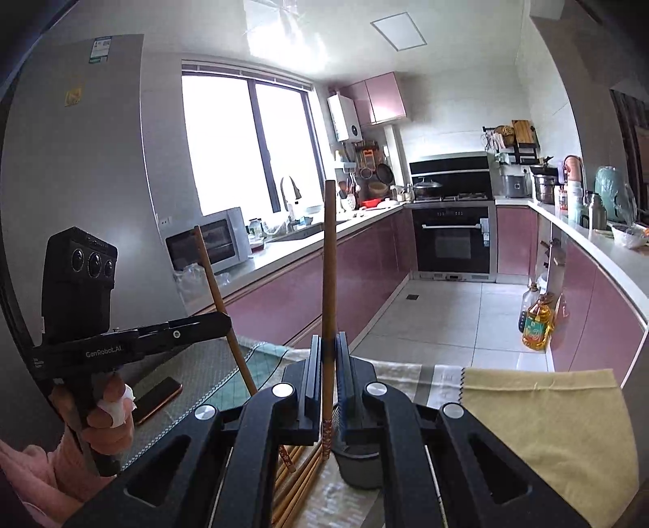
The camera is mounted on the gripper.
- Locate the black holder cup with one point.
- <359, 467>
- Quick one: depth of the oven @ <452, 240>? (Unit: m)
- 2.09 m
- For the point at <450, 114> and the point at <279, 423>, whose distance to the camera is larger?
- The point at <450, 114>
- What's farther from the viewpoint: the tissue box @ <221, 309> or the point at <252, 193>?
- No tissue box in this image
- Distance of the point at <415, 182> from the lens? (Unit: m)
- 2.42 m
